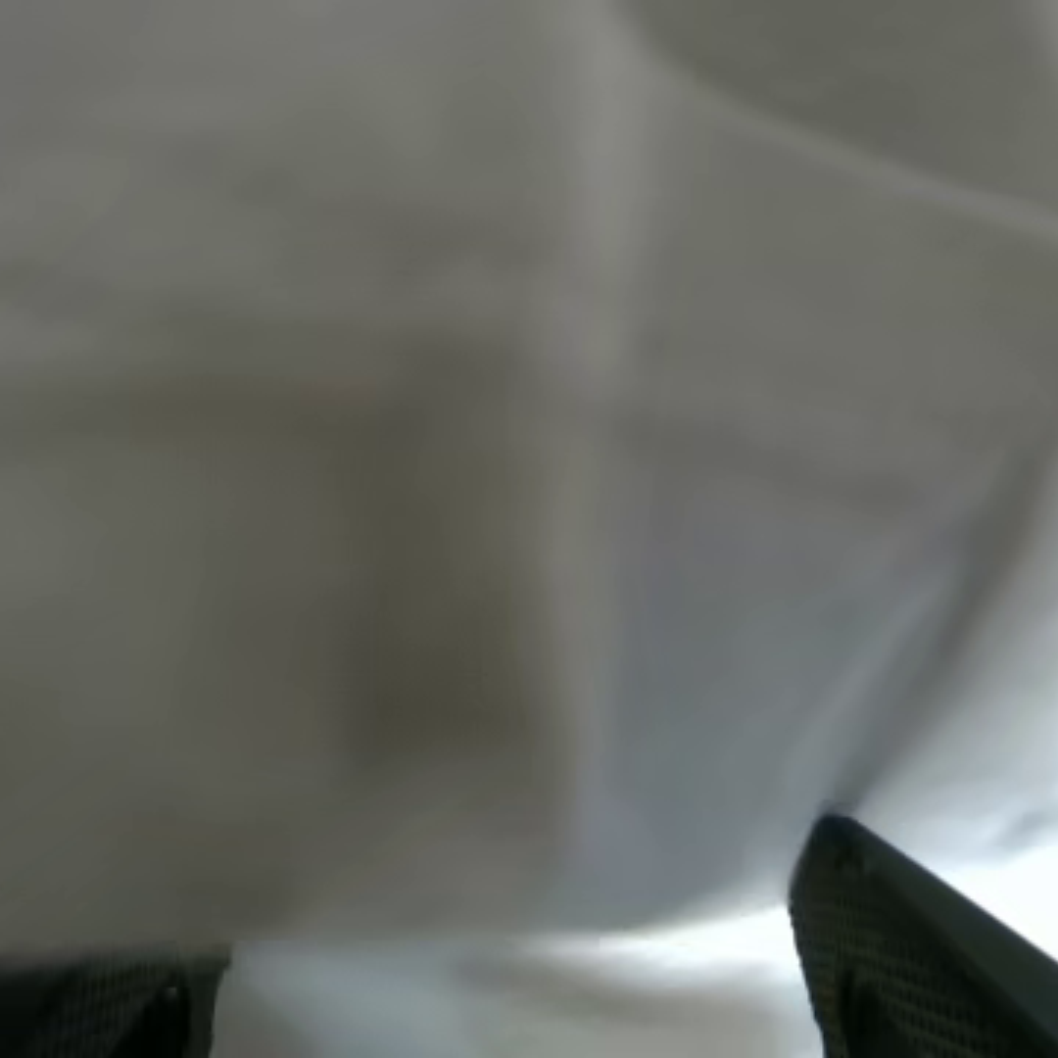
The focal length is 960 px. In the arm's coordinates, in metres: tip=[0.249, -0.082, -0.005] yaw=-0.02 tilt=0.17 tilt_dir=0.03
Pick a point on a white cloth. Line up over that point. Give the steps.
White cloth: pixel (360, 445)
Where the gripper would land: (489, 803)
Error right in the image ≈ -0.012 m
Error up in the image ≈ 0.042 m
Image right, in the arm's axes = (cos(yaw), sin(yaw)) = (cos(-0.02), sin(-0.02)) = (1.000, -0.020)
Image up, in the arm's axes = (-sin(yaw), cos(yaw)) = (0.020, 1.000)
Move = error right × image right + error up × image up = -0.012 × (1.000, -0.020) + 0.042 × (0.020, 1.000) = (-0.011, 0.042) m
New position = tip + move = (0.249, -0.082) + (-0.011, 0.042) = (0.238, -0.040) m
Length of the move = √((-0.011)² + 0.042²) = 0.043 m
Lined up already (within 0.02 m)? 0.043 ≥ 0.02, so no
